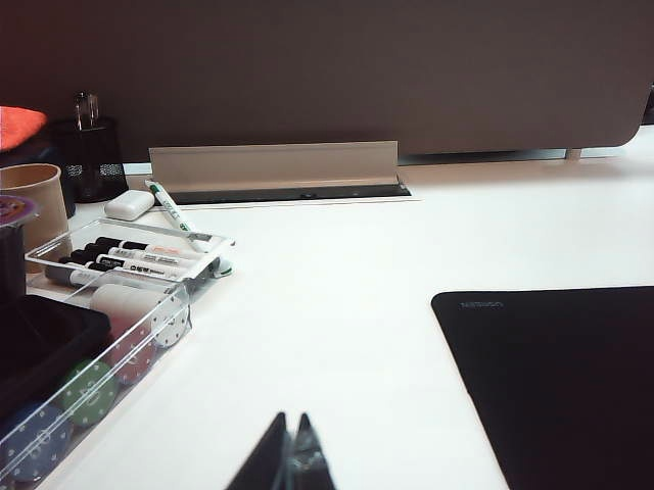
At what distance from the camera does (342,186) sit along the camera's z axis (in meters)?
0.683

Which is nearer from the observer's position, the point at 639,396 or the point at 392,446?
the point at 392,446

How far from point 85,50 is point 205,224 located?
0.301m

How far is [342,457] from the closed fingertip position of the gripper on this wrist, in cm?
19.8

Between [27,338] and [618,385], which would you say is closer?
[27,338]

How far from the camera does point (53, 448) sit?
0.867ft

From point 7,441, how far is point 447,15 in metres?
0.673

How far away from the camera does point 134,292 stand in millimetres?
356

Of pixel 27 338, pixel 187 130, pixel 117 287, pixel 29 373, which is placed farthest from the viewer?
pixel 187 130

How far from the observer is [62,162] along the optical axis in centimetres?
58.6

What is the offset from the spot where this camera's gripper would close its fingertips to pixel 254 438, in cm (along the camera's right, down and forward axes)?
(-4.0, 8.0, 19.1)

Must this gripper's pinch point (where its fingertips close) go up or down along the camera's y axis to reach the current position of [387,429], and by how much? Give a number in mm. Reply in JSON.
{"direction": "down", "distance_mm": 76}

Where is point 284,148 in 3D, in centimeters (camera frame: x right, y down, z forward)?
(-7.5, -14.4, 68.2)

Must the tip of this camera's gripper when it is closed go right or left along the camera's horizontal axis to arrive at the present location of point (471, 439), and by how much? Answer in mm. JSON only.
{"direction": "right", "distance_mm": 92}

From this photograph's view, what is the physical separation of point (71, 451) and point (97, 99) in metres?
0.533

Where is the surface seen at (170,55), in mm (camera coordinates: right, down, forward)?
(-227, -262, 639)

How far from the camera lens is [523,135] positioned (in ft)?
2.459

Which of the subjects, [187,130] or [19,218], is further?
[187,130]

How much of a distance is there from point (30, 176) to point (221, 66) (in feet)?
0.966

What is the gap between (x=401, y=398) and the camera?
313 mm

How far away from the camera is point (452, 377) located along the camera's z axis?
1.086ft

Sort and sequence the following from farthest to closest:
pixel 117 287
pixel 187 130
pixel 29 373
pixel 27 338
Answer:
pixel 187 130 → pixel 117 287 → pixel 27 338 → pixel 29 373

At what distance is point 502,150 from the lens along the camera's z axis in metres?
0.758

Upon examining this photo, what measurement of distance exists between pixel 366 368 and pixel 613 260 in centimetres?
30.8

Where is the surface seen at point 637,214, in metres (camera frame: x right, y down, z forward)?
(0.378, -0.039, 0.585)

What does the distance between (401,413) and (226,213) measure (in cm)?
37.9

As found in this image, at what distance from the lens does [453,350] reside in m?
0.352
